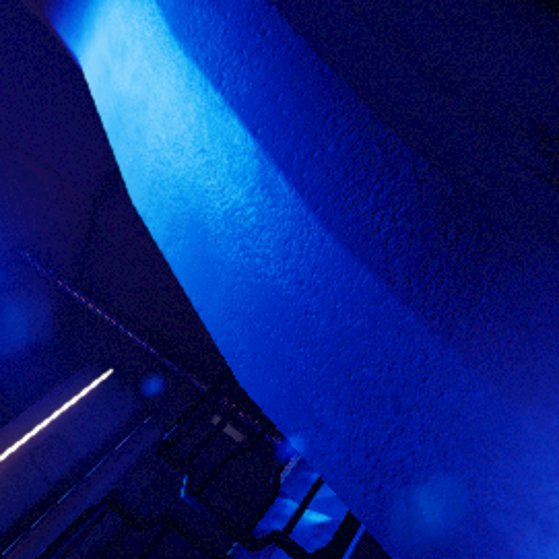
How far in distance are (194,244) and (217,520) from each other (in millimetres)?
1541

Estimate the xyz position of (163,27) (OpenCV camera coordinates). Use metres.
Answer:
(-0.60, -1.20, 3.54)

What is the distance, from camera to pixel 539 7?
762 cm

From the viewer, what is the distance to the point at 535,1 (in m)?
7.79

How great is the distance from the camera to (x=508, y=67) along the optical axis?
5418 mm

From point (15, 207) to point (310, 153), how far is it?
28.2 ft

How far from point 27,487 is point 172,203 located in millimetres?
6690

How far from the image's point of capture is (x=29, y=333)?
447 inches

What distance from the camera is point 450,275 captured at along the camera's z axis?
7.98 feet

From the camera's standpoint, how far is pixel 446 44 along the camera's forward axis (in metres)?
5.22

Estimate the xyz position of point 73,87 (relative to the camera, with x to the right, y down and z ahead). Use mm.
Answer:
(-2977, -2615, 9840)

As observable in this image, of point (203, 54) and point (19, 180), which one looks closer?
point (203, 54)

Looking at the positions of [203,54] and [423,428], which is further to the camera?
[203,54]

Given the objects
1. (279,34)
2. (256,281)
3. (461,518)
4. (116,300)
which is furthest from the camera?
(116,300)

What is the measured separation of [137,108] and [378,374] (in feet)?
7.14

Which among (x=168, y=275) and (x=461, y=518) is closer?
(x=461, y=518)

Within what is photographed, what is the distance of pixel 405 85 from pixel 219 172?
0.87 metres

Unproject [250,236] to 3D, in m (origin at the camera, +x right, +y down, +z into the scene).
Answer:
(-0.14, -0.16, 2.98)

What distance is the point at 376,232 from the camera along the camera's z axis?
2553 millimetres

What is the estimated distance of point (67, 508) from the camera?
874 centimetres

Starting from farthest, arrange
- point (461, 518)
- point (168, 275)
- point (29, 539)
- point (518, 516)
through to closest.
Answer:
point (168, 275) > point (29, 539) > point (461, 518) > point (518, 516)

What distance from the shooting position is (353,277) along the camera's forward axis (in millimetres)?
2549

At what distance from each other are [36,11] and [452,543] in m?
5.29
